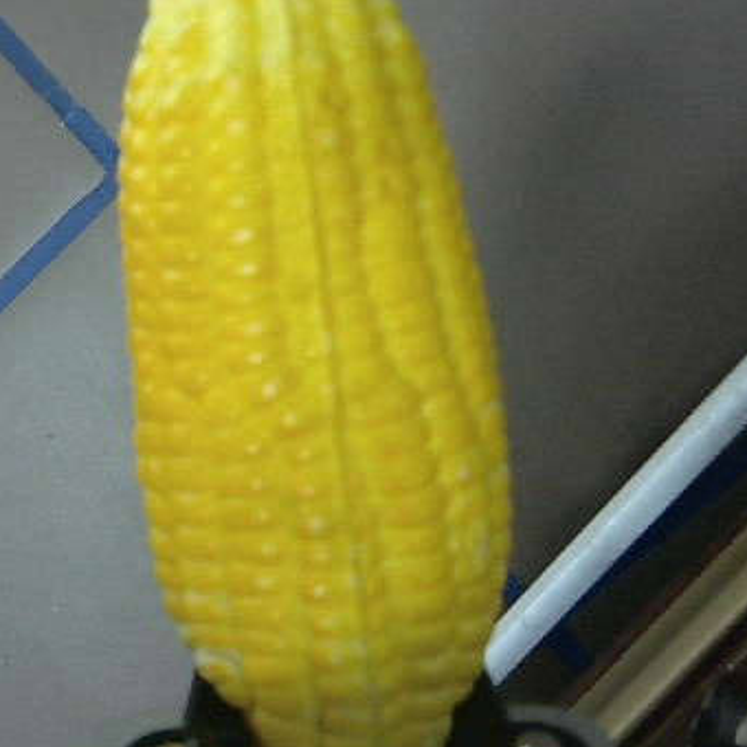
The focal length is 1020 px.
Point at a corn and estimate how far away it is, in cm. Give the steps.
Location: (324, 438)
Edge pixels: (129, 307), (479, 283)
Size in the image = sqrt((479 - 129)^2 + (307 - 283)^2) = 351 px
Real size ≈ 4.1 cm
Depth = focal length * real size / size in the image = 1020 * 4.1 / 351 = 11.9 cm
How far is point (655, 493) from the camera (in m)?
0.24
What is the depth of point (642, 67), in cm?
36.9
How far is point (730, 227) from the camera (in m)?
0.37
